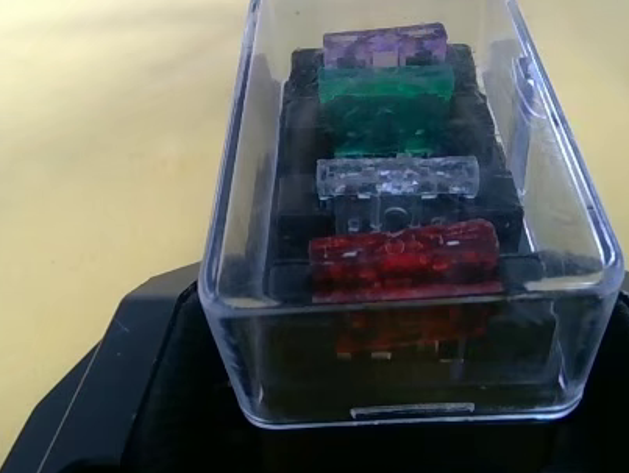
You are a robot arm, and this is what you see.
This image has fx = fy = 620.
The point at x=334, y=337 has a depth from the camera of 6.5 cm.
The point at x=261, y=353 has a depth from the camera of 6.5 cm.
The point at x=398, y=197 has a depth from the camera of 8.1 cm.
